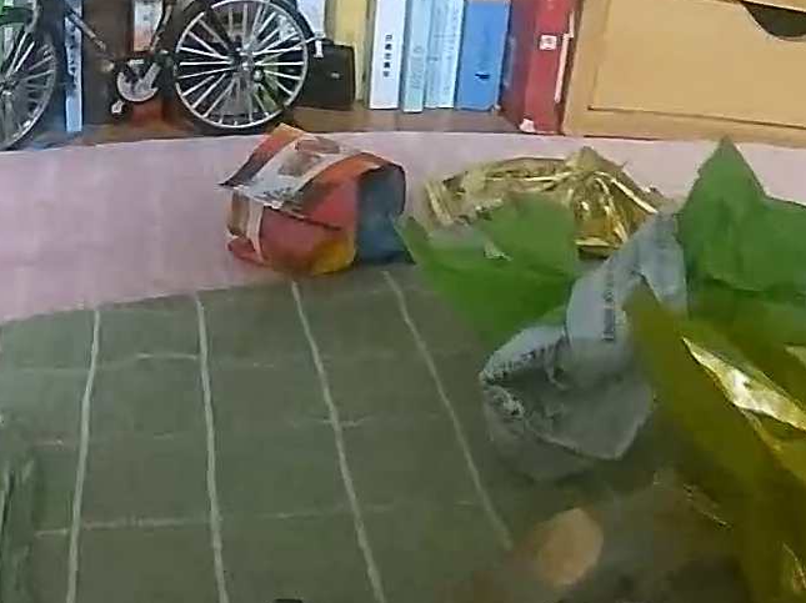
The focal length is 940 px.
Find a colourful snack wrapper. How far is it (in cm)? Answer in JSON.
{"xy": [309, 211], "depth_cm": 27.1}
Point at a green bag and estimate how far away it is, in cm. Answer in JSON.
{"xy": [750, 235], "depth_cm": 17.6}
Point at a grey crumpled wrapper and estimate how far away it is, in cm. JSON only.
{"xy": [572, 385], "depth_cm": 19.1}
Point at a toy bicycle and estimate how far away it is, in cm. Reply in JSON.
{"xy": [123, 36], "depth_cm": 37.2}
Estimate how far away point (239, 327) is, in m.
0.257
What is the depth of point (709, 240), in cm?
17.8
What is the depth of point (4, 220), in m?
0.299
